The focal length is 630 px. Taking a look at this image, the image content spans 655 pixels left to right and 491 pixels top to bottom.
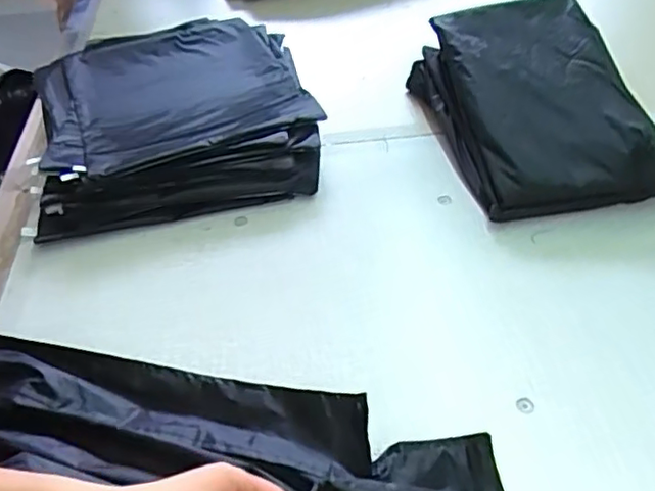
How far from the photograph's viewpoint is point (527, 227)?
646 mm

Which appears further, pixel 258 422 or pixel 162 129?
pixel 162 129

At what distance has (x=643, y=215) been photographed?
0.651 meters

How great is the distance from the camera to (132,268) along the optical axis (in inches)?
24.79

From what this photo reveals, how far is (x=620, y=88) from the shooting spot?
69.1 cm

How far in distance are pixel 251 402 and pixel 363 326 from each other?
0.400 feet

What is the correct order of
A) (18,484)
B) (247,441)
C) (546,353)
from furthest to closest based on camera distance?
(546,353), (247,441), (18,484)

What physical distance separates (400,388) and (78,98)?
1.900 ft

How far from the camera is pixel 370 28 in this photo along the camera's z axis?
3.385ft

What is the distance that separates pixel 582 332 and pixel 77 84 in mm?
689

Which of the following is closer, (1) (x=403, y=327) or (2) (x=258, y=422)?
(2) (x=258, y=422)

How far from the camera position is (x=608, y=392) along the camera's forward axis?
0.523 metres

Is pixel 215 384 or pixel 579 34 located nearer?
pixel 215 384

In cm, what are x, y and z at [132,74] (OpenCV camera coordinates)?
(-26.8, -23.5, 83.5)

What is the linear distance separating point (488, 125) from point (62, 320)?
1.571 ft

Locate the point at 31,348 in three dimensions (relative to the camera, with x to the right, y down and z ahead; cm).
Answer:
(-25.2, 8.7, 52.7)

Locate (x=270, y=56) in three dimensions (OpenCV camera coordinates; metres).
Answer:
(-0.078, -0.259, 0.842)

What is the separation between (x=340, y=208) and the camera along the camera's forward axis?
26.48 inches

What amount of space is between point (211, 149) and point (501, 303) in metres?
0.334

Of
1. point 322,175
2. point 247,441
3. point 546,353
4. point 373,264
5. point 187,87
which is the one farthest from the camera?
point 187,87

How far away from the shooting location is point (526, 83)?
71.6cm

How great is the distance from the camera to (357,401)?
48.3cm

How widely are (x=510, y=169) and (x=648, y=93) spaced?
84.4cm
